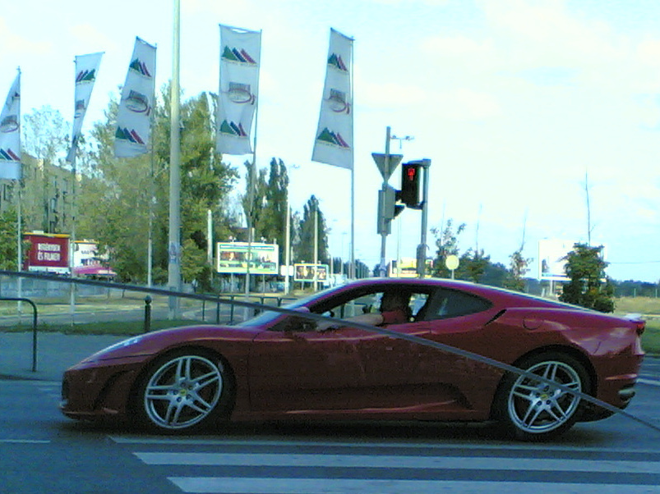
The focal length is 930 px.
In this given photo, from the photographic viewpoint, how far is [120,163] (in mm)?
47539

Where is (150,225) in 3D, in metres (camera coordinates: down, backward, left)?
(-1.05, -45.26, 8.72)

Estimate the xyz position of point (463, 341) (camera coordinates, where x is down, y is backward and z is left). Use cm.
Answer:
(72, -710, -101)

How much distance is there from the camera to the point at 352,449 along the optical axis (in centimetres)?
670

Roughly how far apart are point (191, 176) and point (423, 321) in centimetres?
5440

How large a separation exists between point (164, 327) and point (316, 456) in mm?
1874

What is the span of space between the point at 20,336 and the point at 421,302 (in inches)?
199

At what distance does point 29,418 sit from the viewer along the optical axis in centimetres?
781

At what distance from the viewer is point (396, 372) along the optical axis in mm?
6884

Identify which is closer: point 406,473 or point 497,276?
point 406,473

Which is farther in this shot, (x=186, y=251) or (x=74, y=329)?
(x=186, y=251)

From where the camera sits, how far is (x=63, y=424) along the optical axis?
24.4 ft

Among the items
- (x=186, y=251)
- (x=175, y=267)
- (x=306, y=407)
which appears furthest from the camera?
(x=186, y=251)

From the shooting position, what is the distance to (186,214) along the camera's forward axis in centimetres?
6145

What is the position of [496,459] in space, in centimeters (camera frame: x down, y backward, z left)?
(148, -650, -116)

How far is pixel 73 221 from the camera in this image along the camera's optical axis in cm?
4141

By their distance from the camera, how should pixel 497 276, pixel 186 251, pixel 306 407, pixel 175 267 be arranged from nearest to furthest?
pixel 306 407 < pixel 175 267 < pixel 497 276 < pixel 186 251

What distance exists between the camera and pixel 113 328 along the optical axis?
441 inches

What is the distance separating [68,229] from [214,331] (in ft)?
194

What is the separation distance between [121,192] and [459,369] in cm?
4249

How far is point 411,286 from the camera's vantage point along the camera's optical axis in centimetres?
737

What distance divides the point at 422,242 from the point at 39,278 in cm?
1710

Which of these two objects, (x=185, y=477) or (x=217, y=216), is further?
(x=217, y=216)
